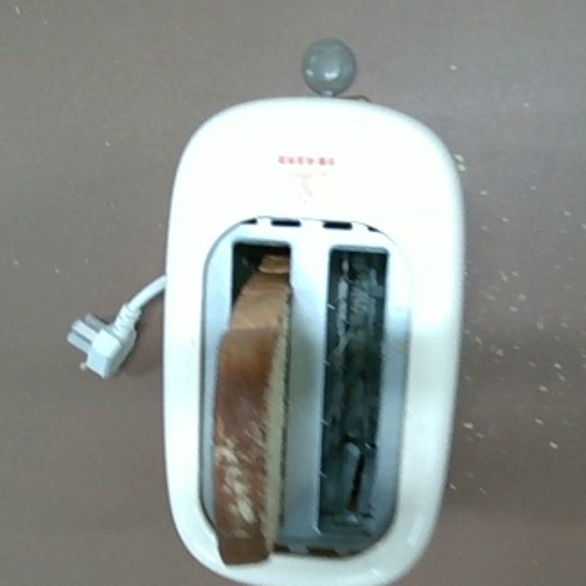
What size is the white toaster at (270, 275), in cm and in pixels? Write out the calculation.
Actual span ≈ 21.5 cm
Opposite edges: (247, 585), (284, 100)
Apparent span = √((284 − 247)² + (585 − 100)²) = 486 px
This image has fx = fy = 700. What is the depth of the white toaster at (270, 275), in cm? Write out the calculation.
Distance from the camera = focal length × actual span / apparent span = 700 × 21.5 / 486 = 31.0 cm
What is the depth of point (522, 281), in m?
0.45
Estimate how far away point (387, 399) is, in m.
0.30
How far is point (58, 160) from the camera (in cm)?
45.2
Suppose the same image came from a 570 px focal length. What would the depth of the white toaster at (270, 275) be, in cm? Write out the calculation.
Distance from the camera = focal length × actual span / apparent span = 570 × 21.5 / 486 = 25.2 cm
